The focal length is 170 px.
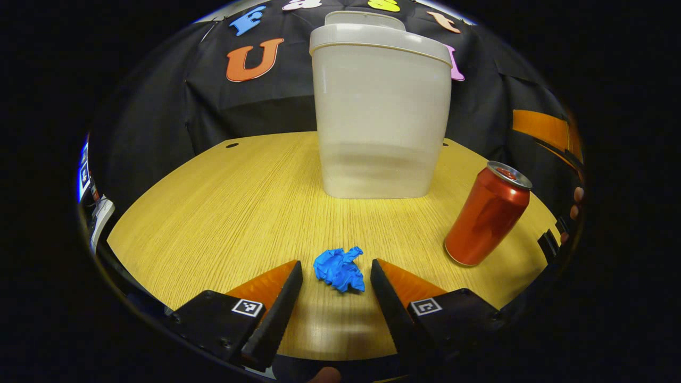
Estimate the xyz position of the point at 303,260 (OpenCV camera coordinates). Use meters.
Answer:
(-0.036, 0.076, 0.161)

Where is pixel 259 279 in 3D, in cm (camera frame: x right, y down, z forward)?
(-6.0, 7.3, 10.6)

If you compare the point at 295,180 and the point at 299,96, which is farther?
the point at 299,96

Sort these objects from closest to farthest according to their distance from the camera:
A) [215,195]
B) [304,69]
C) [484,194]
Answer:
[484,194] → [215,195] → [304,69]

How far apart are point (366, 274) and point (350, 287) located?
0.074ft

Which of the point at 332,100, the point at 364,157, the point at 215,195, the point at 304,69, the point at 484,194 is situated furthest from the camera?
the point at 304,69

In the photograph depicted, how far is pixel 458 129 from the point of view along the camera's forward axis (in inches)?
23.48

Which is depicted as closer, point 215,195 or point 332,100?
point 332,100

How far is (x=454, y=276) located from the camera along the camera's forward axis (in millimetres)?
130

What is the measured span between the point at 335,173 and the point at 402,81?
6.53 inches

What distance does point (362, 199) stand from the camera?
0.255 metres

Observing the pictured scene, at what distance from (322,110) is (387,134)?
85mm

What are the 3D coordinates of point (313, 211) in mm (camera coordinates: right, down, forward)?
(-34, 24, 230)

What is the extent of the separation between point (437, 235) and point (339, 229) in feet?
0.408

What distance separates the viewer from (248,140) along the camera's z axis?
1.938ft

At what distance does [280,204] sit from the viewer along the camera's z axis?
0.797 ft

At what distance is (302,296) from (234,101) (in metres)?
0.840

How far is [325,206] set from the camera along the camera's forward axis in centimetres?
23.8

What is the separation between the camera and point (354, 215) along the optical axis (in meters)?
0.222

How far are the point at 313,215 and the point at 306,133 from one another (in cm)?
50.1

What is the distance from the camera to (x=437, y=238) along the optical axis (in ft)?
0.587

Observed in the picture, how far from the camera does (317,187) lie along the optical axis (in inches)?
11.17

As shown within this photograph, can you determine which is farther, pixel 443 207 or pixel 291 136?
pixel 291 136
